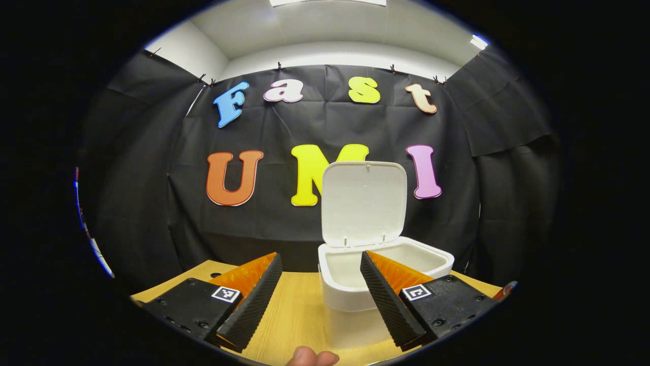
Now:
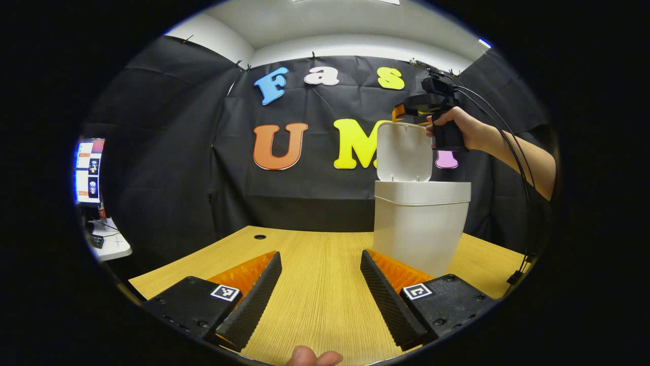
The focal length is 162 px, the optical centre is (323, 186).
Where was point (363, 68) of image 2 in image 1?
[332, 79]
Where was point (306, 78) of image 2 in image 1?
[267, 94]
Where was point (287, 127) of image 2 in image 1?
[241, 155]
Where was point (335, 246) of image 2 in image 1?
[291, 293]
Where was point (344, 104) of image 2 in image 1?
[305, 126]
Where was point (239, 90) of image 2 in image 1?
[199, 109]
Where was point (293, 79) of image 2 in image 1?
[253, 95]
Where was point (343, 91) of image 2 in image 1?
[305, 109]
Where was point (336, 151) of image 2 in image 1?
[294, 184]
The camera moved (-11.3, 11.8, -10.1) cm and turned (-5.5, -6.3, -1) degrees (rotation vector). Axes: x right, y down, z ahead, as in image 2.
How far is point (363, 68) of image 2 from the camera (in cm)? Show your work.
Same point in image 1: (332, 79)
Lens distortion: too large to triangulate
Depth ≈ 77.8 cm
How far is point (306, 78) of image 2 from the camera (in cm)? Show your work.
Same point in image 1: (267, 94)
Lens distortion: too large to triangulate
Depth ≈ 79.5 cm
